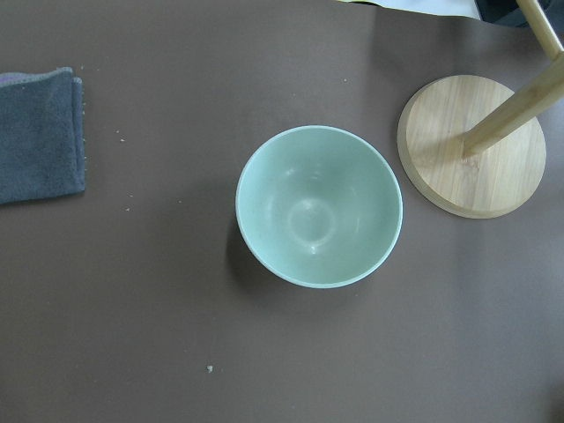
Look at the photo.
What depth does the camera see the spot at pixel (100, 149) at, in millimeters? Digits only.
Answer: 379
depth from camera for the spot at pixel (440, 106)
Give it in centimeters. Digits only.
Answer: 40.6
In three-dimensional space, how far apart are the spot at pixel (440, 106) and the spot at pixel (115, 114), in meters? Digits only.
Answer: 0.316
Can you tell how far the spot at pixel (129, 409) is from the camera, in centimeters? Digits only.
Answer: 32.7
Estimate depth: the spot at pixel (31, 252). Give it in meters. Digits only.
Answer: 0.351
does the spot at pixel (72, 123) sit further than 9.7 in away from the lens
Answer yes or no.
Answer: yes
